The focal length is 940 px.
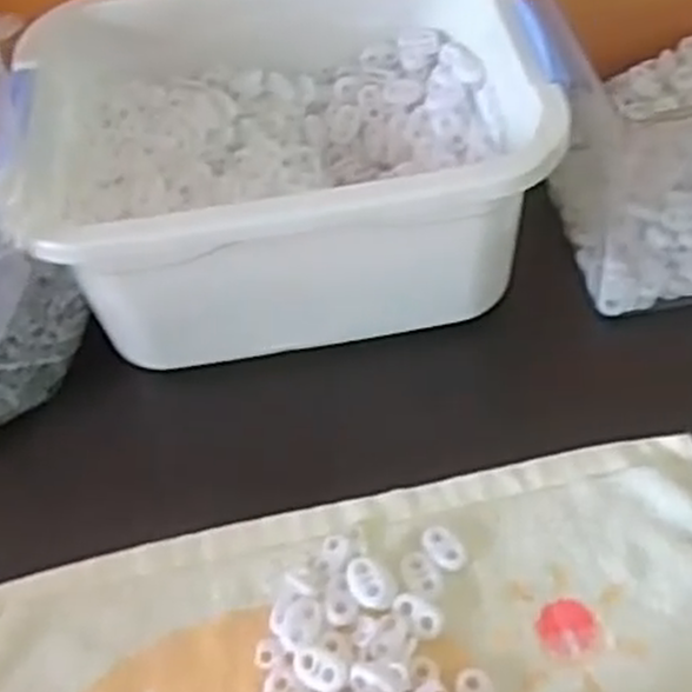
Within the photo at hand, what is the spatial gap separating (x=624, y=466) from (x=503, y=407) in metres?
0.099

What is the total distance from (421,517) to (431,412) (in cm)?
9.5

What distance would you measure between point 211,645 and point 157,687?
2.6 cm

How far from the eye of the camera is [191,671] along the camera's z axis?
1.274 feet

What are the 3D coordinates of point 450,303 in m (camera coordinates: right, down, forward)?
(0.051, -0.021, 0.459)

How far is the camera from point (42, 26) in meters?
0.486

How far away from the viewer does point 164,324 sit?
0.446 m

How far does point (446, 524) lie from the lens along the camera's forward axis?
0.418 metres

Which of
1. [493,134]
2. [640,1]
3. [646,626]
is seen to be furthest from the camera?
[640,1]

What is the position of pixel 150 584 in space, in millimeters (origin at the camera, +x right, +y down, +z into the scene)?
(-86, 104, 417)

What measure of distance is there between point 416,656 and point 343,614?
0.113 ft

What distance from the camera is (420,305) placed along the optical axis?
1.493 feet

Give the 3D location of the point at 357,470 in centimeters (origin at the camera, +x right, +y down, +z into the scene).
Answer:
(0.6, 6.6, 50.4)

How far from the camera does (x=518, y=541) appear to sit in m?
0.410

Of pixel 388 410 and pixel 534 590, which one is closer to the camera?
pixel 534 590

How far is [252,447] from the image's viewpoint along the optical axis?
0.511m

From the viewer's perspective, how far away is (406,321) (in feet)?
1.526

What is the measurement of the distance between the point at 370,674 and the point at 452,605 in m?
0.046

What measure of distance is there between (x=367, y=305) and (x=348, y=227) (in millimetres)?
55

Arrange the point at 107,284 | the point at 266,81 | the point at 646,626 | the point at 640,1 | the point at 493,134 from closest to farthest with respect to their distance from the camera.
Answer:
the point at 646,626, the point at 107,284, the point at 493,134, the point at 266,81, the point at 640,1

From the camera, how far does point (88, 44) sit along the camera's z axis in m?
0.504

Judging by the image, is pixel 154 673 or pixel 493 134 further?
pixel 493 134

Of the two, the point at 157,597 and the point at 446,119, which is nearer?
the point at 157,597
